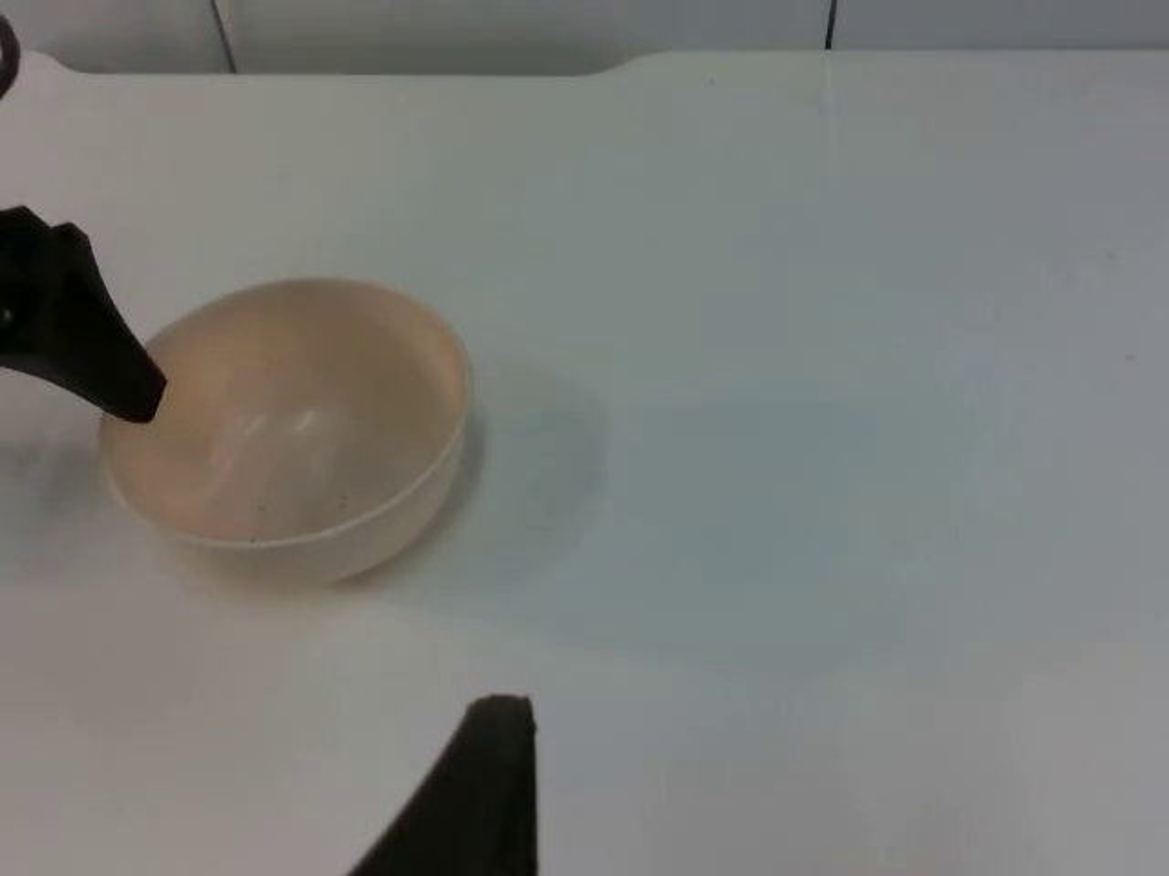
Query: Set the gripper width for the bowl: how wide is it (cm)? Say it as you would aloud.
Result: fourteen centimetres
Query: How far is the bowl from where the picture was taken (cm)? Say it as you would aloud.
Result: fifty centimetres
